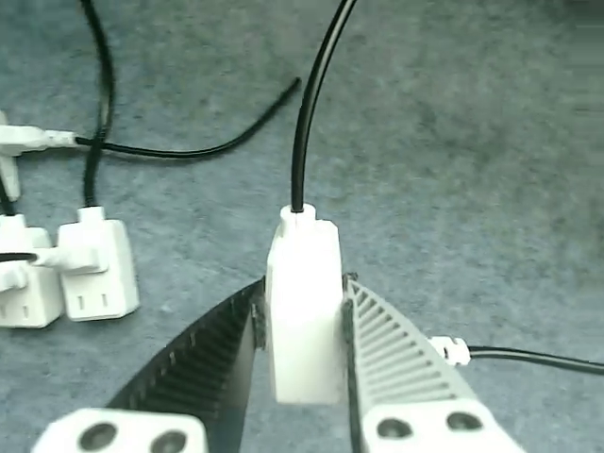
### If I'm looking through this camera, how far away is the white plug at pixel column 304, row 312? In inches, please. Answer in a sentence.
In this image, the depth of the white plug at pixel column 304, row 312 is roughly 4.7 in.

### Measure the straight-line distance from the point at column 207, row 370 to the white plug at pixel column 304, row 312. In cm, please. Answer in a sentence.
The white plug at pixel column 304, row 312 lies at a distance from the point at column 207, row 370 of about 3.5 cm.

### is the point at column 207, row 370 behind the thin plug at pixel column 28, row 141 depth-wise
nope

